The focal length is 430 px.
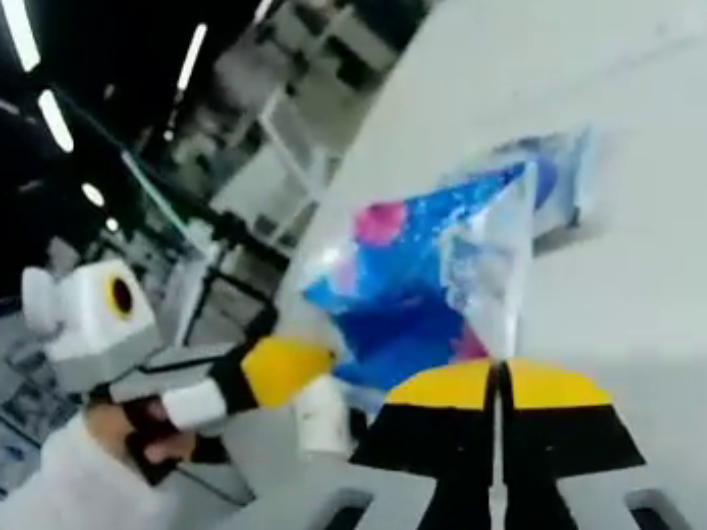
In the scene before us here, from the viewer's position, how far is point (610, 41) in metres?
0.349

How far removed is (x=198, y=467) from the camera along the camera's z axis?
0.629 meters

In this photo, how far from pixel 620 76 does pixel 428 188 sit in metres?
0.273

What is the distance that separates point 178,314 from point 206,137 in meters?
4.679

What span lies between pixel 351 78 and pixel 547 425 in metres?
4.842

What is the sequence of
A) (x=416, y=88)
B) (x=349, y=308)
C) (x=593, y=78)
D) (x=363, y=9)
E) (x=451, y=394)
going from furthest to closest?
(x=363, y=9), (x=416, y=88), (x=593, y=78), (x=349, y=308), (x=451, y=394)

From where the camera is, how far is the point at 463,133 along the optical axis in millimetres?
527

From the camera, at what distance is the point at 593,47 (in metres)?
0.370

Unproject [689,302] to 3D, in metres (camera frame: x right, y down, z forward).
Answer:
(0.188, 0.033, 0.195)

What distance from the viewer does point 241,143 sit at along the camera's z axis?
503.9 centimetres

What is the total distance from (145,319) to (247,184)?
2.315 meters

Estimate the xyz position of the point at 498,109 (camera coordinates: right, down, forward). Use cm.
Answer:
(17.4, -19.1, 48.1)

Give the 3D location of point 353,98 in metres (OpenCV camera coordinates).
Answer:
(-0.050, -1.776, 4.467)

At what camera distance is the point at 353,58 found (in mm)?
4323

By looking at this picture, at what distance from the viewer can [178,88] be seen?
15.158 ft

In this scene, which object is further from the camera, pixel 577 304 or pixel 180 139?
pixel 180 139

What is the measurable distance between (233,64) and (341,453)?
16.541ft

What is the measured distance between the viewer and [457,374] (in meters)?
0.103

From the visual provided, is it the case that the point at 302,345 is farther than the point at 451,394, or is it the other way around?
the point at 302,345

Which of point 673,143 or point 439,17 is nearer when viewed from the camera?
point 673,143

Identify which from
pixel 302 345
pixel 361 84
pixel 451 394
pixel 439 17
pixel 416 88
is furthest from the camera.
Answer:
pixel 361 84

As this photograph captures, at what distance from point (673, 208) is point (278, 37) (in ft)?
16.373

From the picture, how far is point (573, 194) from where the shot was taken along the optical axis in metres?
0.281
